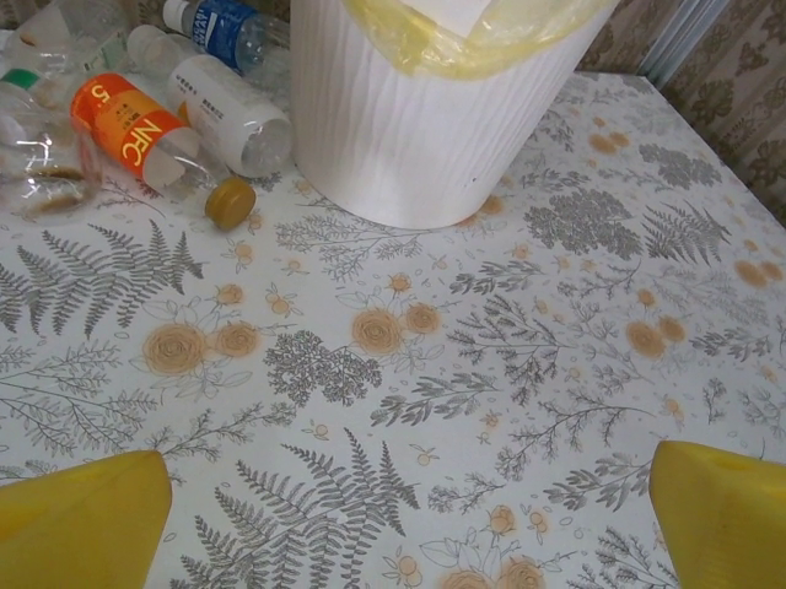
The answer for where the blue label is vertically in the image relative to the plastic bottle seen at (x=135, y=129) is up.
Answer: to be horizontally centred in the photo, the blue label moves right.
